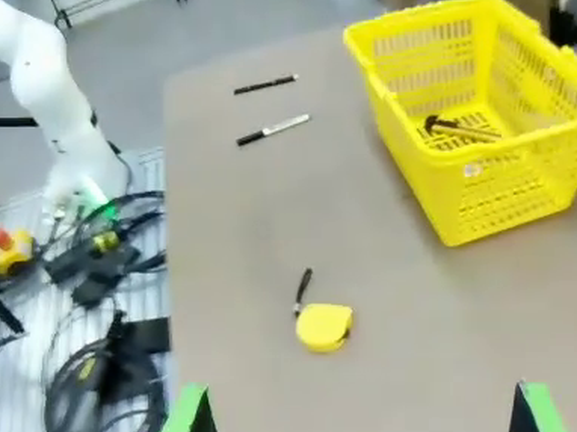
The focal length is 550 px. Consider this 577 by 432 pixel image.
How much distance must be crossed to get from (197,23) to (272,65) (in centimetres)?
269.7

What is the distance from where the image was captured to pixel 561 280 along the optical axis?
2.015 ft

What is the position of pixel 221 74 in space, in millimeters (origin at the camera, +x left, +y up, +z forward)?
(149, 302, 1154)

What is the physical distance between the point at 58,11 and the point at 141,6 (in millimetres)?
730

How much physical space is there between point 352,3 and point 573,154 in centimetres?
300.3

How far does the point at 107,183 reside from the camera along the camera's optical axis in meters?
1.119

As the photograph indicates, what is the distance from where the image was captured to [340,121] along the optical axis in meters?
0.942

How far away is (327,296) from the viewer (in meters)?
0.683

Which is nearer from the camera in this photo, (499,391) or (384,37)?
(499,391)

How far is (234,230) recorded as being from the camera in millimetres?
807

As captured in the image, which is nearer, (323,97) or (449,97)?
(449,97)

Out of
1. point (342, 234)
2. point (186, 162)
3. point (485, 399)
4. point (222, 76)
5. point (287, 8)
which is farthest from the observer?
point (287, 8)

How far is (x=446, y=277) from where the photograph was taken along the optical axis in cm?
66.3

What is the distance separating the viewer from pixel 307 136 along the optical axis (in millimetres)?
928

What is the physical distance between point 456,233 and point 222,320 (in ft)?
1.033

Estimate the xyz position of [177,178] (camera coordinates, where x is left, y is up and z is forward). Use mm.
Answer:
(191, 63, 929)

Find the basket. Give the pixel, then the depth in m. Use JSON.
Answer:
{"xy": [478, 115], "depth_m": 0.861}

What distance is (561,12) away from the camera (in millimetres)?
2371
